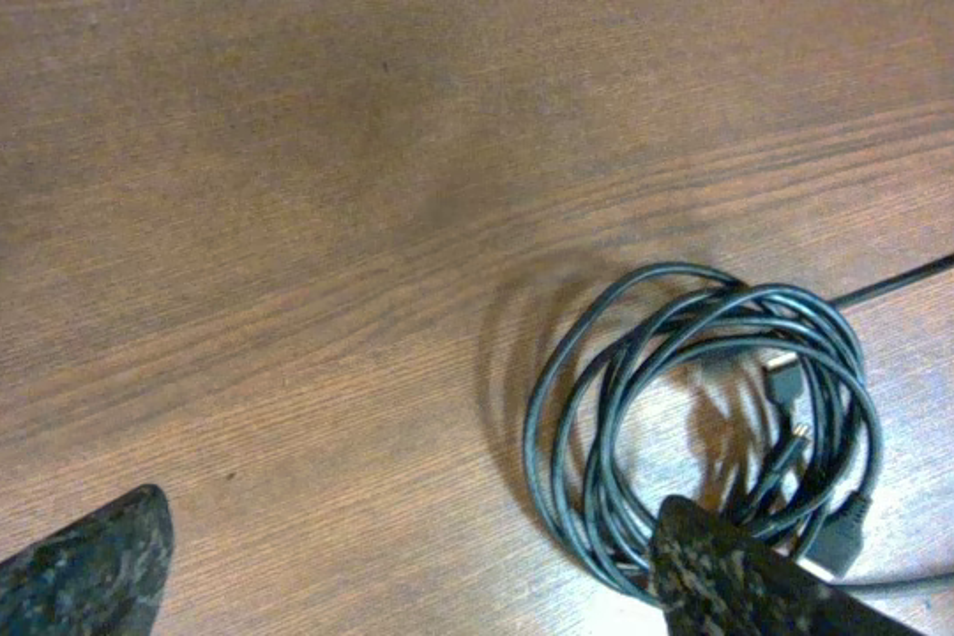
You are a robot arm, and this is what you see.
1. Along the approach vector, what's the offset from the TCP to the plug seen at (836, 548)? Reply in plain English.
The approach-axis offset between the TCP and the plug seen at (836, 548) is 0.135m.
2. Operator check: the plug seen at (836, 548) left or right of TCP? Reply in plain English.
In the photo, the plug seen at (836, 548) is found to the right of the gripper.
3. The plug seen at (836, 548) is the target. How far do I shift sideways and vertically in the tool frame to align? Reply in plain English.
The in-plane displacement from the gripper axis to the plug seen at (836, 548) amounts to 0.208m right and 0.157m down.
